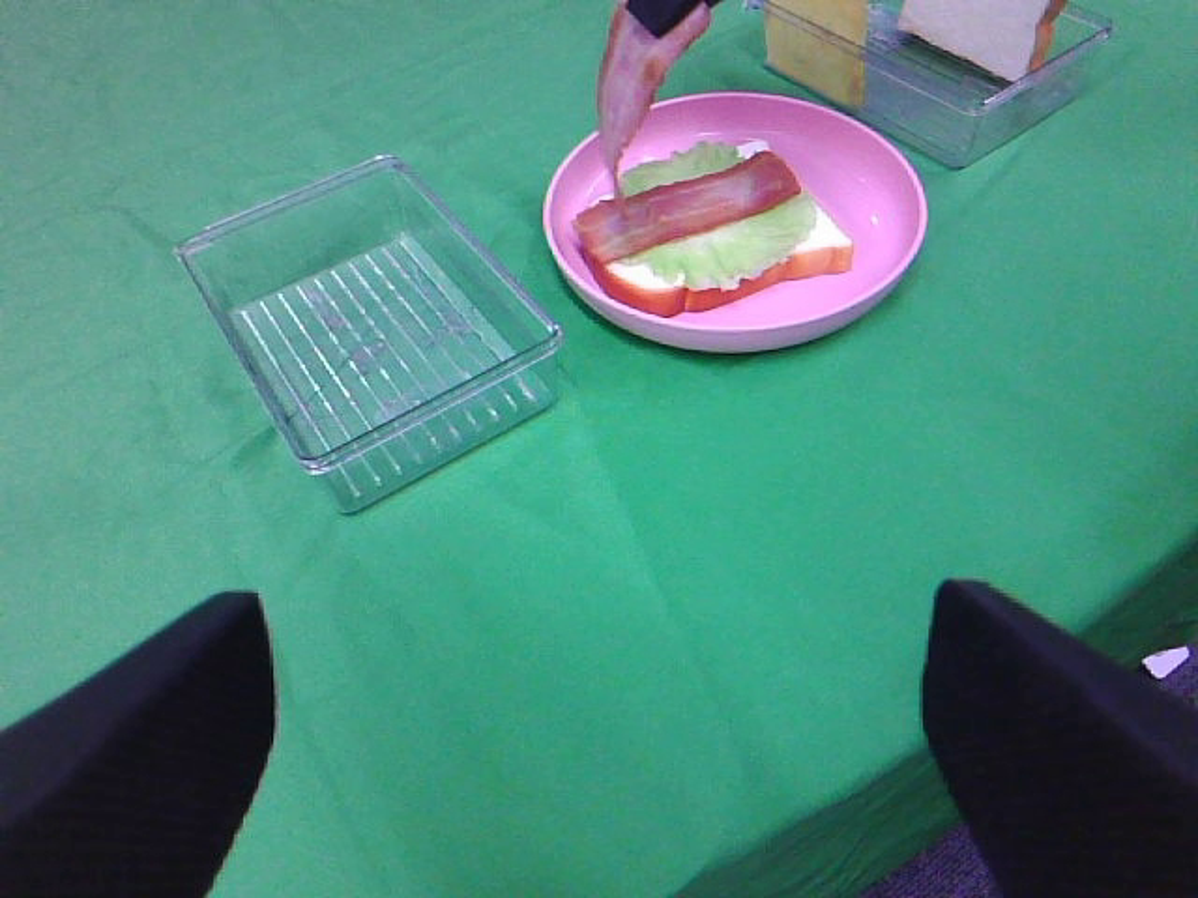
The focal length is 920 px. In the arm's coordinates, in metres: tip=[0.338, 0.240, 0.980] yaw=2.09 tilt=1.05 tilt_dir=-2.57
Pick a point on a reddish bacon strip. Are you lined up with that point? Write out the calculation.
Reddish bacon strip: pixel (622, 225)
Spot straight below the gripper: below the image
Gap right in the image ≈ 0.003 m
Gap up in the image ≈ 0.350 m
Image right, in the arm's axes = (cos(yaw), sin(yaw)) = (cos(2.09), sin(2.09)) = (-0.496, 0.868)
Image up, in the arm's axes = (-sin(yaw), cos(yaw)) = (-0.868, -0.496)
Move = gap right · image right + gap up · image up = 0.003 · (-0.496, 0.868) + 0.350 · (-0.868, -0.496) = (-0.305, -0.171) m
New position = tip + move = (0.338, 0.240) + (-0.305, -0.171) = (0.033, 0.069) m
Distance to move = √((-0.305)² + (-0.171)²) = 0.350 m
Lined up (within 0.02 m)? 0.350 ≥ 0.02, so no
